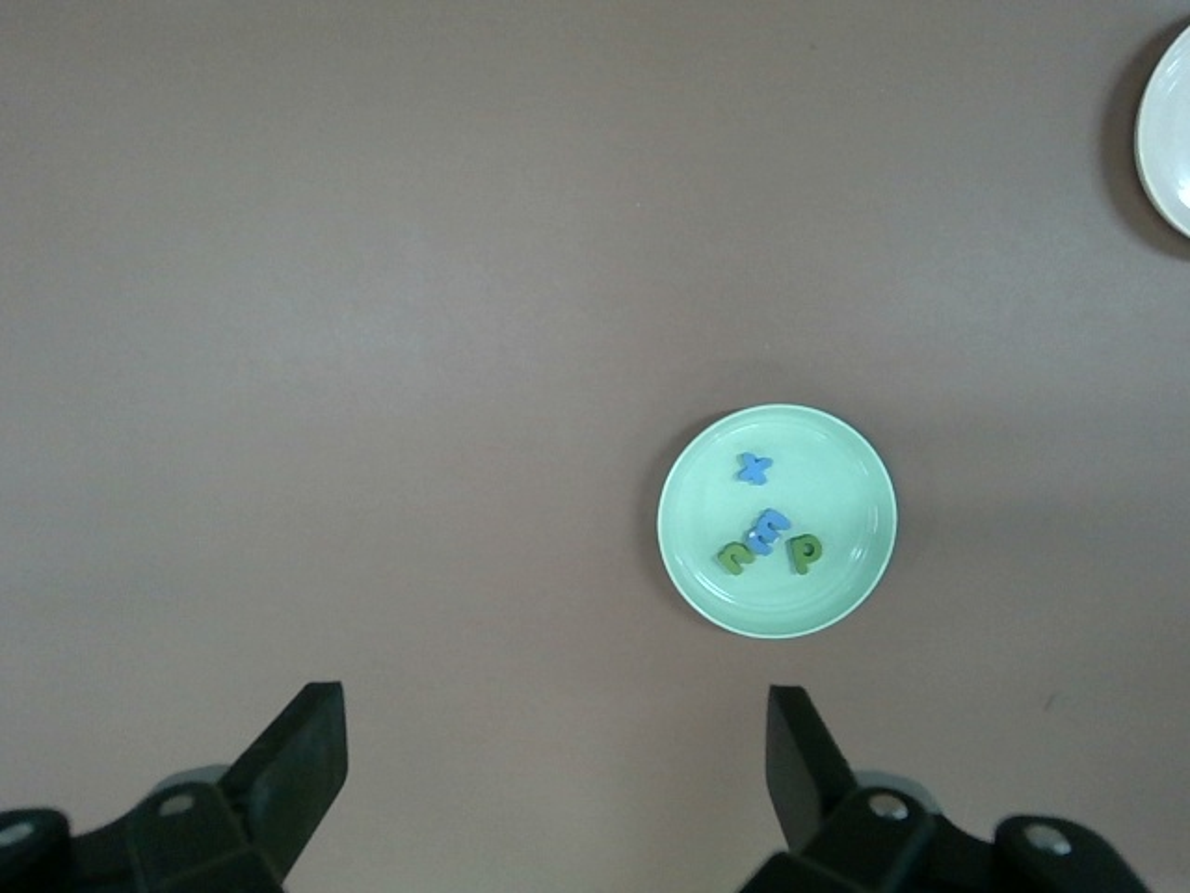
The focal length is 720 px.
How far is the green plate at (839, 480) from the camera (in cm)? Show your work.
Actual size ≈ 20.0 cm
Opposite edges: (657, 521), (897, 521)
Size in pixels = 897 − 657 = 240 px
Depth = focal length × actual size ÷ size in pixels = 720 × 20.0 ÷ 240 = 60.0 cm
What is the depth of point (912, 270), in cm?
60.3
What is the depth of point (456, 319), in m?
0.615
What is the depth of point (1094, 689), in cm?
64.1
